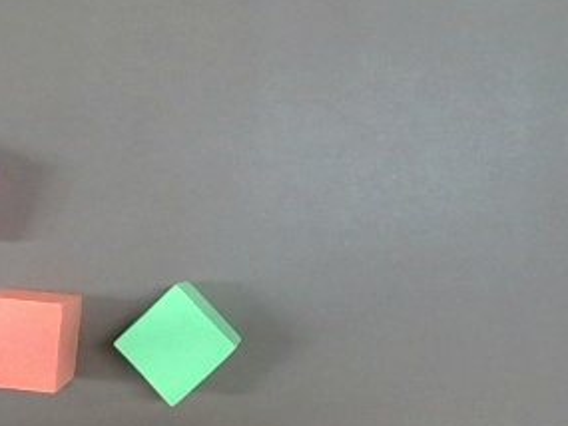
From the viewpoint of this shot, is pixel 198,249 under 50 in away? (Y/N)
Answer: Y
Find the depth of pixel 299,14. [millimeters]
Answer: roughly 577 mm
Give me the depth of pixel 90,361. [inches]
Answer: roughly 22.3 in
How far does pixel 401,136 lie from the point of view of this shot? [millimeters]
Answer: roughly 577 mm
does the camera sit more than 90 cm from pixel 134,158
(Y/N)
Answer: N
